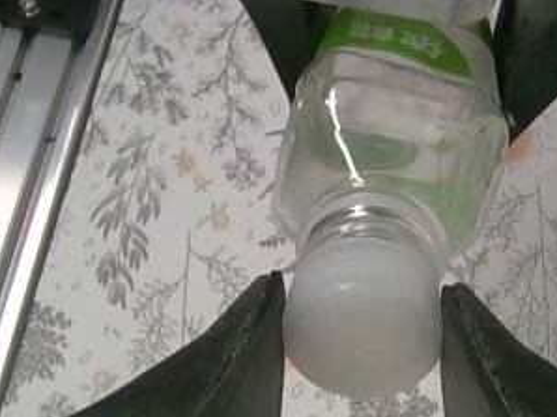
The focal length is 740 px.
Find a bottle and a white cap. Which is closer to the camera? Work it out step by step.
Bottle: pixel (393, 150), depth ≈ 17.8 cm
White cap: pixel (363, 300), depth ≈ 14.3 cm
Compare the depths: 14.3 < 17.8
Closer to the camera: white cap
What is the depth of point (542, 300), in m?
0.44
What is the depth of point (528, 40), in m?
0.19
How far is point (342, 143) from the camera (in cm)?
17.6
